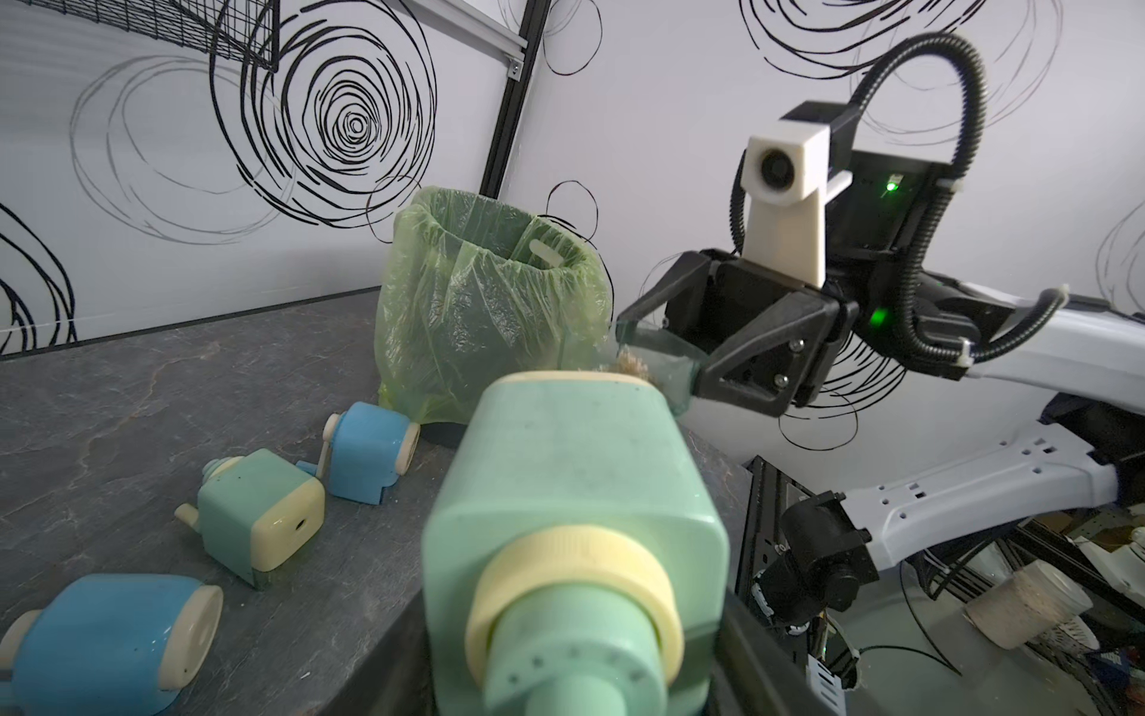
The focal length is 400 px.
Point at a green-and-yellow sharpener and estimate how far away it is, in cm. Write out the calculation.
Position in the image: (574, 538)
Edge pixels: (422, 543), (727, 543)
Apparent size = 727 − 422 = 305 px
Physical size ≈ 5.4 cm
Depth = focal length × physical size / apparent size = 400 × 5.4 / 305 = 7.1 cm
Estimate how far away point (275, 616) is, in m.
0.30
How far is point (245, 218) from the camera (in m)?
0.52
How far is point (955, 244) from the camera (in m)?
0.56
